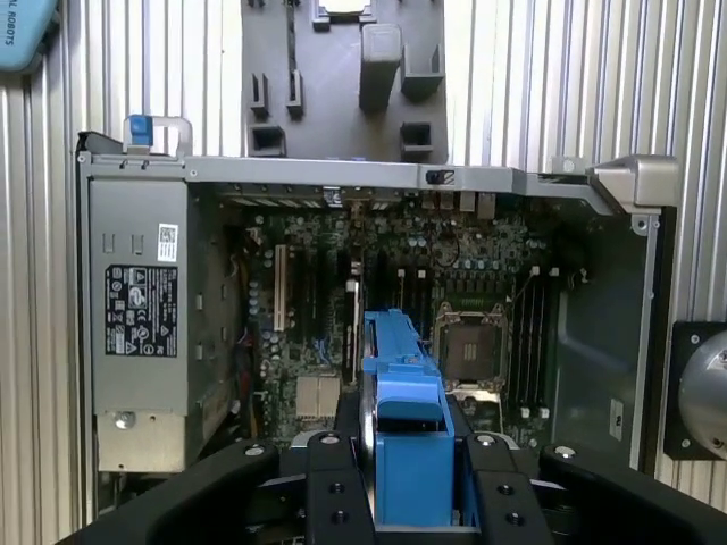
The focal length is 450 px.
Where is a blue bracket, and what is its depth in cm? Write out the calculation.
Location: (415, 460)
Edges: (377, 421), (449, 415)
Size in pixels = √((449 - 377)² + (421 - 415)²) = 72 px
True size ≈ 2.1 cm
Depth = focal length × true size / size in pixels = 450 × 2.1 / 72 = 13.1 cm
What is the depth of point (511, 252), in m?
0.458
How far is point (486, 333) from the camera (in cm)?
46.4
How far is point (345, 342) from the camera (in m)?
0.400
